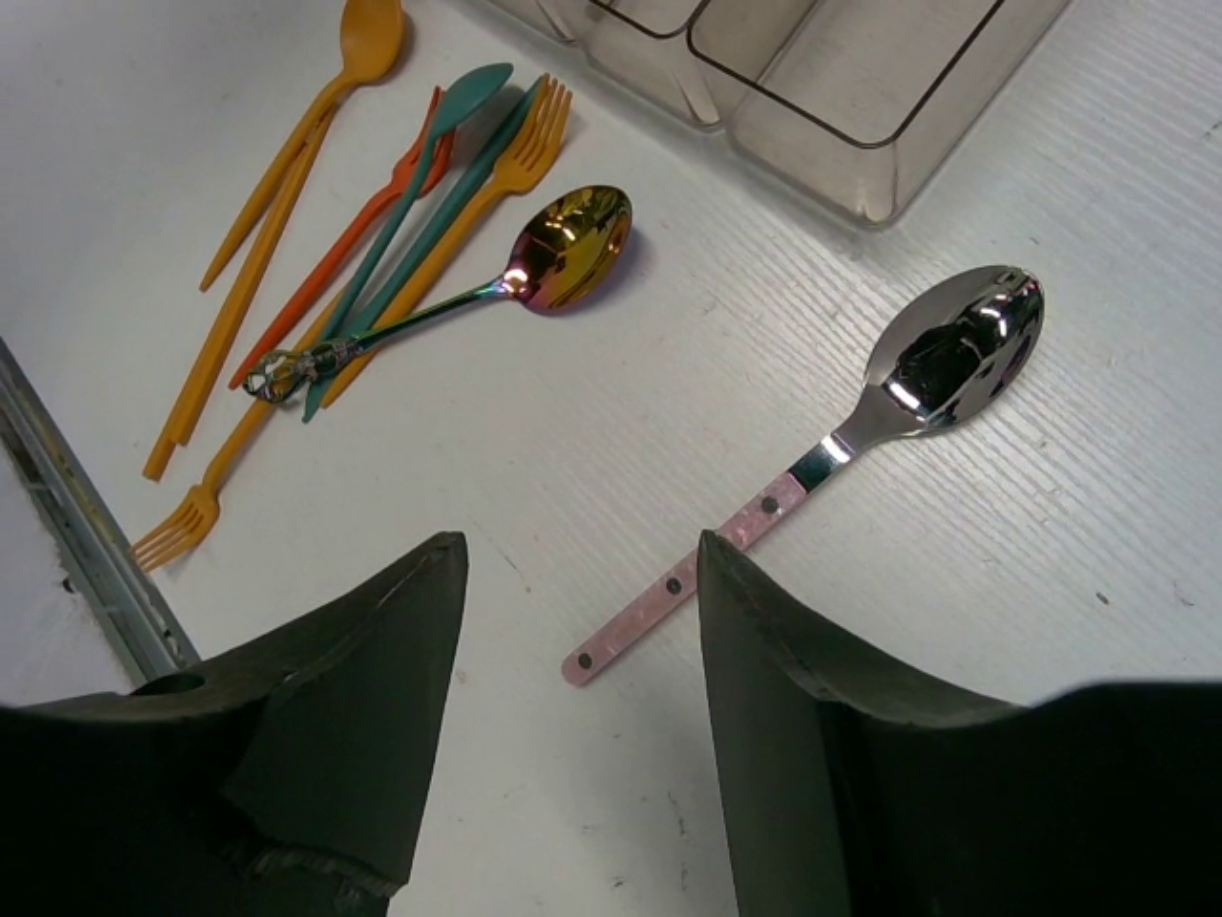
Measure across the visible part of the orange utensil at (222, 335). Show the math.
Actual size: about 20.7 cm
Edges: (154, 478), (330, 109)
Size in the image = sqrt((330 - 154)^2 + (478 - 109)^2) = 409 px
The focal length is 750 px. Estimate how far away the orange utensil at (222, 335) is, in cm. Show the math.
Distance = focal length * actual size / size in the image = 750 * 20.7 / 409 = 38.0 cm
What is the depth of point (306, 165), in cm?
36.5
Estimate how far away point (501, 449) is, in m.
0.314
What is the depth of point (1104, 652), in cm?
23.1
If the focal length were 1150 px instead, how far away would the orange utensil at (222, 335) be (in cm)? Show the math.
Distance = focal length * actual size / size in the image = 1150 * 20.7 / 409 = 58.2 cm
